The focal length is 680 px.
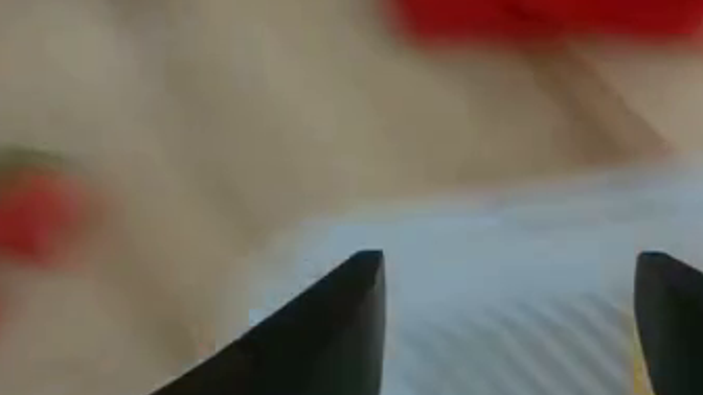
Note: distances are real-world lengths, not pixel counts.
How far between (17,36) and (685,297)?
28.6 cm

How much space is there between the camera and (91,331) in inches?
10.27

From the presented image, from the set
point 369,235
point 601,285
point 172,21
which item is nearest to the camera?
point 601,285

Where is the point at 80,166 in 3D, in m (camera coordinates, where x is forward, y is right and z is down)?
(0.277, -0.100, -0.012)

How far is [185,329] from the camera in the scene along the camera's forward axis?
10.00 inches

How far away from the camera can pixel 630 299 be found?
0.22 meters

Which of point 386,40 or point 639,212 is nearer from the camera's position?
point 639,212

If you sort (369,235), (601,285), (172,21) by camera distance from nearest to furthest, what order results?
(601,285)
(369,235)
(172,21)

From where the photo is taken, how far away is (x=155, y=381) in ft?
0.83

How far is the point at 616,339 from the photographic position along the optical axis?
0.721ft

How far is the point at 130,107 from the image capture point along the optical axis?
27.8 cm

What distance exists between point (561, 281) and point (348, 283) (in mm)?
153

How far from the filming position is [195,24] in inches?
11.08

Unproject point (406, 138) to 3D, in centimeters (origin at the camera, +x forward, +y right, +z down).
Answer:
(25.4, 2.1, -2.2)

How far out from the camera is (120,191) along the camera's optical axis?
271mm

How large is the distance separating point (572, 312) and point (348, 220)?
0.09 m

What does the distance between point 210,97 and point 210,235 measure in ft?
0.18

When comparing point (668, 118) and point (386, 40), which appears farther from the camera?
point (386, 40)

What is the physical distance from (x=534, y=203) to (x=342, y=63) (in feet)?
0.30

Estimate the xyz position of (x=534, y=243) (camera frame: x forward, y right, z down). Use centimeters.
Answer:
(23.3, 6.4, 1.6)

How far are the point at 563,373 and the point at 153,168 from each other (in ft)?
0.55

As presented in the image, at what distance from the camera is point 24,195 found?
274mm

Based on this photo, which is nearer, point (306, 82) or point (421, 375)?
point (421, 375)
